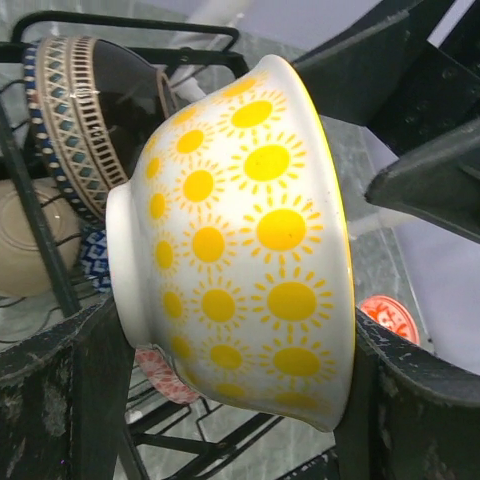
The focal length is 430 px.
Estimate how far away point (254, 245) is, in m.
0.096
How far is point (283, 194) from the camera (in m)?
0.095
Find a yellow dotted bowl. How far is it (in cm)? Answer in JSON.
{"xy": [228, 237], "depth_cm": 9.8}
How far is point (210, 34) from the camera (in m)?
0.334
